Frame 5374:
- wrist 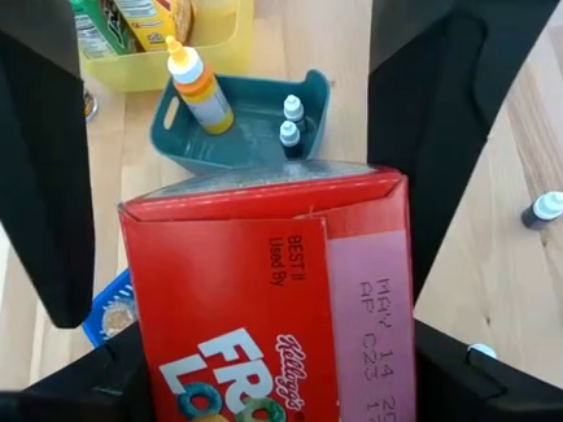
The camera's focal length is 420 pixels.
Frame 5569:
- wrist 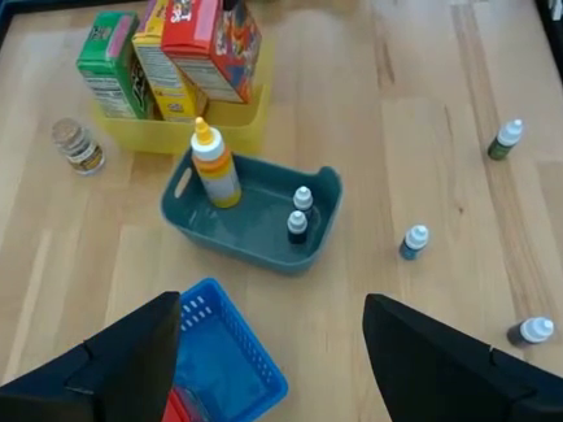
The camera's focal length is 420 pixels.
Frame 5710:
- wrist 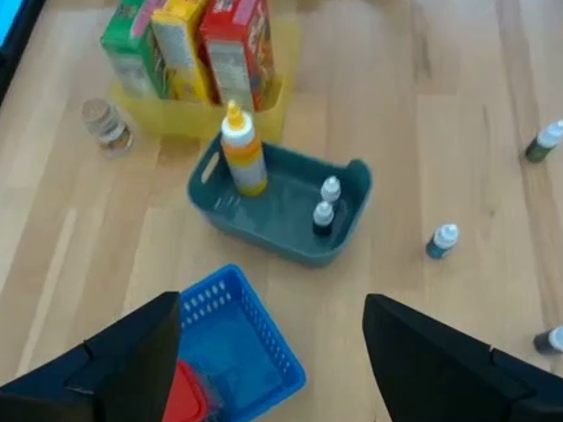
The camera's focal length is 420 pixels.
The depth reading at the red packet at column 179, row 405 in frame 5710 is 28.9cm.
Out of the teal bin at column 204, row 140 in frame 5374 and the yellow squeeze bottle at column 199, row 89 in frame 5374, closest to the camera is the yellow squeeze bottle.
